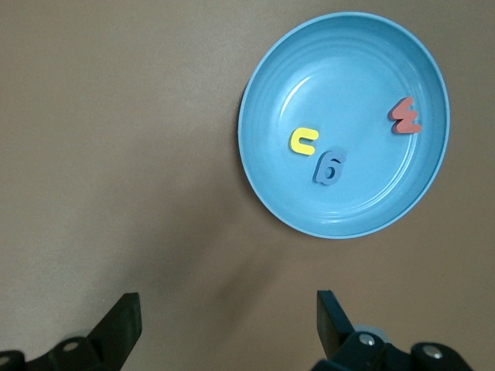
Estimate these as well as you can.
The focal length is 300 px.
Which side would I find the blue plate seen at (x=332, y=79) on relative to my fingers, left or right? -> right
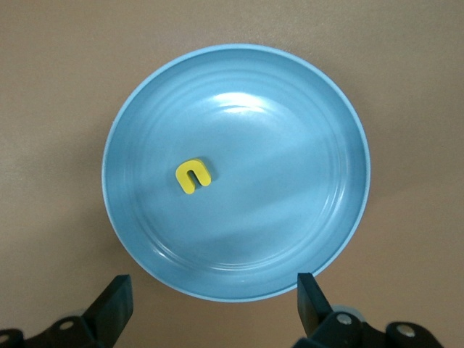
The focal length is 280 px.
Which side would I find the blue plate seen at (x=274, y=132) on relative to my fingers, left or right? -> right
